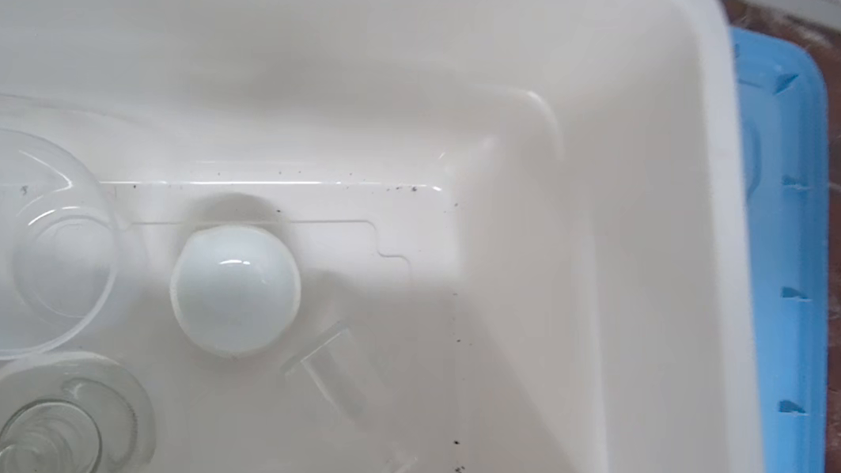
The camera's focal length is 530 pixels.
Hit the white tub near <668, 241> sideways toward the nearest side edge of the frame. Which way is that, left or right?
right
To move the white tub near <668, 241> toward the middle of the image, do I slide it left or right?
left
